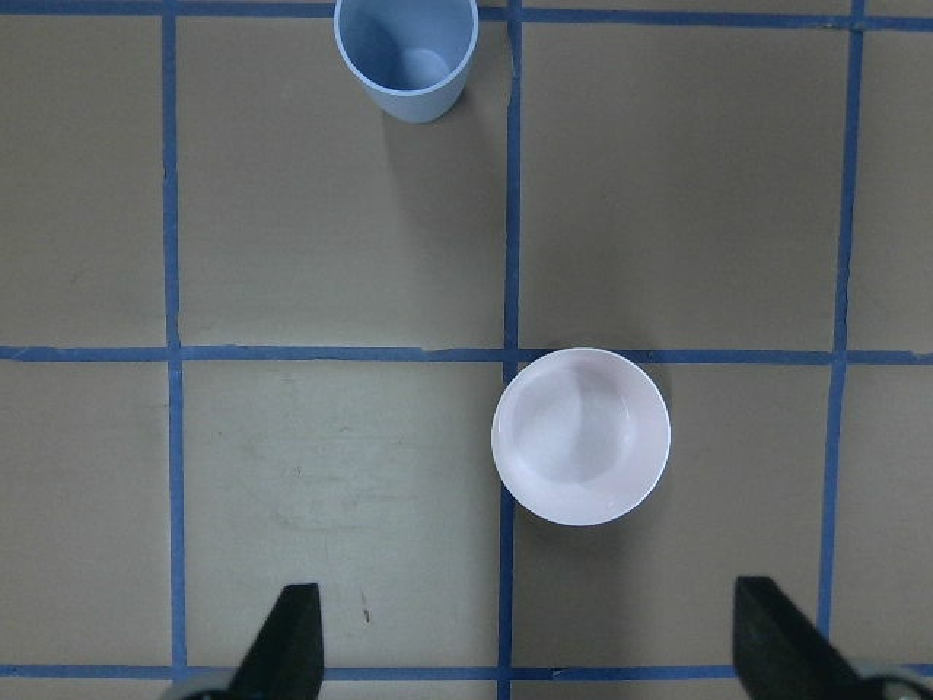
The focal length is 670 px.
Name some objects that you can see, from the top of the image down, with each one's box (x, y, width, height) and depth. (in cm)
1. light blue cup: [334, 0, 146, 122], 46.8 cm
2. white plate: [491, 347, 180, 178], 48.9 cm

